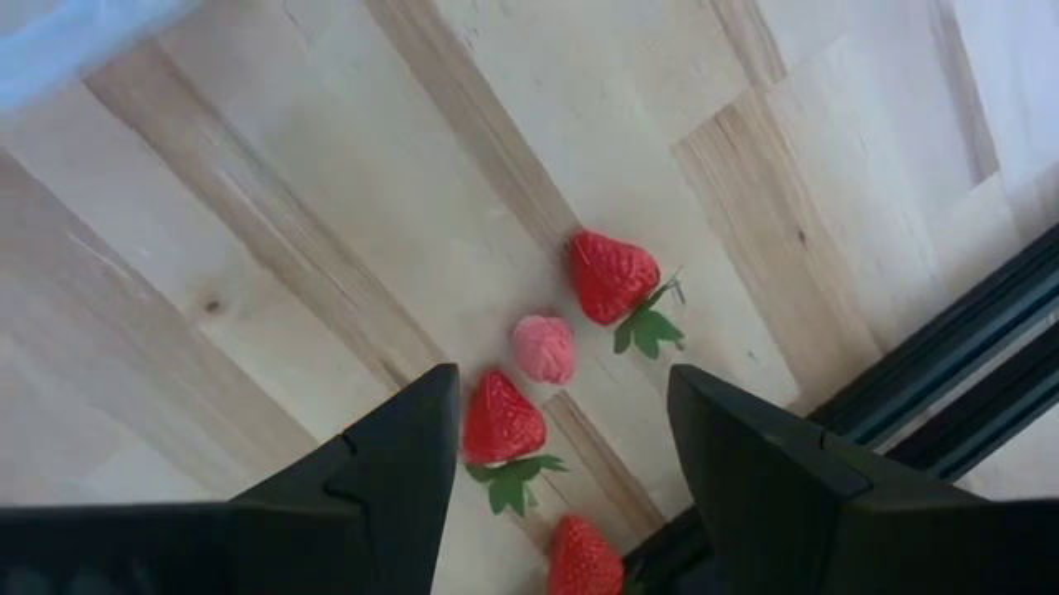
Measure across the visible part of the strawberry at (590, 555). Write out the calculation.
Real span ≈ 3.0 cm
Edges: (550, 555), (619, 555)
Span in the image = 619 - 550 = 69 px
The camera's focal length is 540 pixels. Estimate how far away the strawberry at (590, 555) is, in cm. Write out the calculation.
Distance from the camera = focal length × real span / span in the image = 540 × 3.0 / 69 = 23.5 cm
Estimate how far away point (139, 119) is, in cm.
16.5
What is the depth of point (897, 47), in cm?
21.7
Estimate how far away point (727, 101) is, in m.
0.207
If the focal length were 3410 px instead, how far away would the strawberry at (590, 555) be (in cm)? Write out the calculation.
Distance from the camera = focal length × real span / span in the image = 3410 × 3.0 / 69 = 148.3 cm
